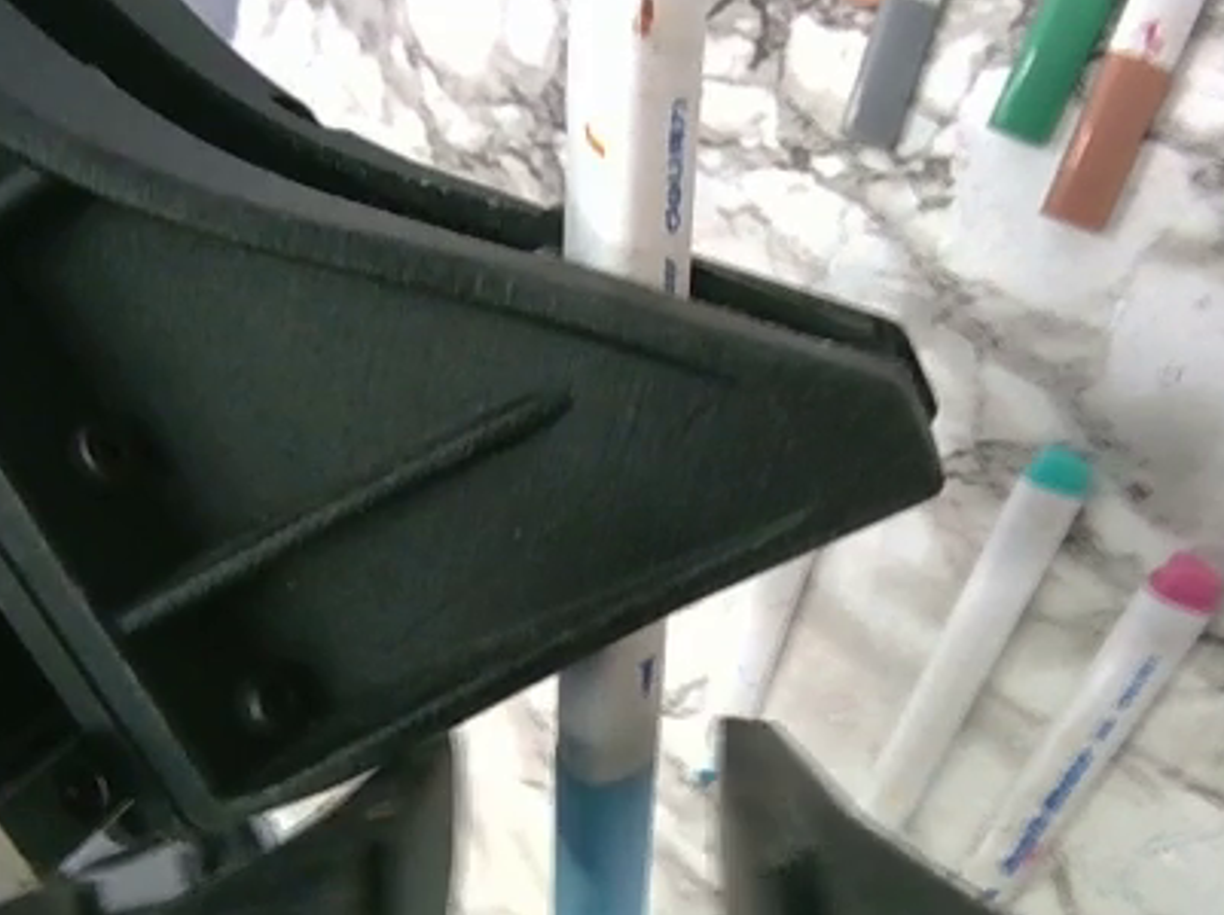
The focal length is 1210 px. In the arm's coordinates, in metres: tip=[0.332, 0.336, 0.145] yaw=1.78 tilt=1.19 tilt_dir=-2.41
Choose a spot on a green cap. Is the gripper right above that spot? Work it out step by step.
Green cap: at (1072, 19)
Where the gripper would land: (591, 738)
Error right in the image ~ 0.004 m
Error up in the image ~ 0.129 m
Image right, in the arm's axes = (cos(yaw), sin(yaw)) = (cos(1.78), sin(1.78)) = (-0.208, 0.978)
Image up, in the arm's axes = (-sin(yaw), cos(yaw)) = (-0.978, -0.208)
Move = error right * image right + error up * image up = 0.004 * (-0.208, 0.978) + 0.129 * (-0.978, -0.208) = (-0.127, -0.023) m
Goal = tip + move = (0.332, 0.336) + (-0.127, -0.023) = (0.205, 0.313) m
Length of the move = sqrt((-0.127)**2 + (-0.023)**2) = 0.129 m
Lined up (within 0.02 m)? 0.129 >= 0.02, so no
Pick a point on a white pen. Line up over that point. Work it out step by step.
White pen: at (636, 4)
Where the gripper would land: (591, 738)
Error right in the image ~ 0.038 m
Error up in the image ~ 0.069 m
Image right, in the arm's axes = (cos(yaw), sin(yaw)) = (cos(1.78), sin(1.78)) = (-0.208, 0.978)
Image up, in the arm's axes = (-sin(yaw), cos(yaw)) = (-0.978, -0.208)
Move = error right * image right + error up * image up = 0.038 * (-0.208, 0.978) + 0.069 * (-0.978, -0.208) = (-0.075, 0.023) m
Goal = tip + move = (0.332, 0.336) + (-0.075, 0.023) = (0.257, 0.359) m
Length of the move = sqrt((-0.075)**2 + 0.023**2) = 0.078 m
Lined up before moving (within 0.02 m)? 0.078 >= 0.02, so no
